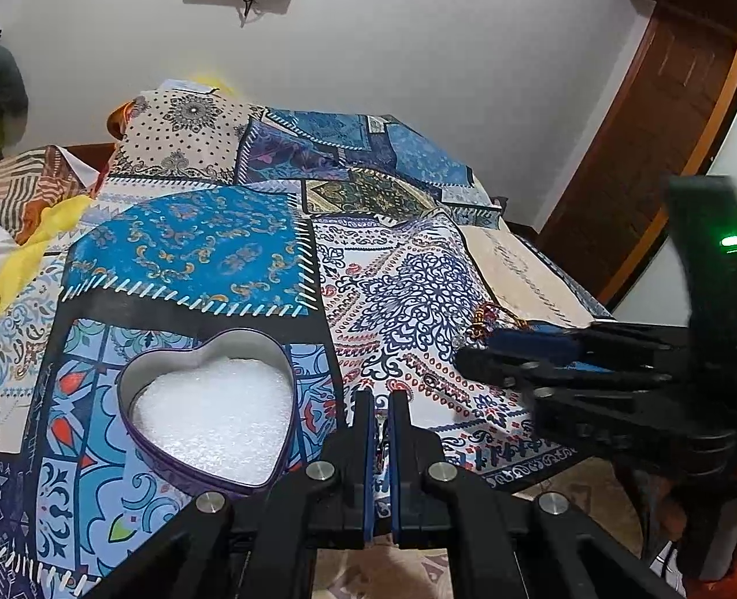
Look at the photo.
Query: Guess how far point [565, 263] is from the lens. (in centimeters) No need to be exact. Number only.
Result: 194
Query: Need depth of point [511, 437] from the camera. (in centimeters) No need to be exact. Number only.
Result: 18
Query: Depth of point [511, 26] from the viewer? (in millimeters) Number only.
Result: 1234
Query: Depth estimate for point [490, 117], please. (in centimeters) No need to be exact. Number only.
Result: 160
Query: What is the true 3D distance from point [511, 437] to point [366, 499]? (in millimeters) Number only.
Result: 139
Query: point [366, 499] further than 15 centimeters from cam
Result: No.
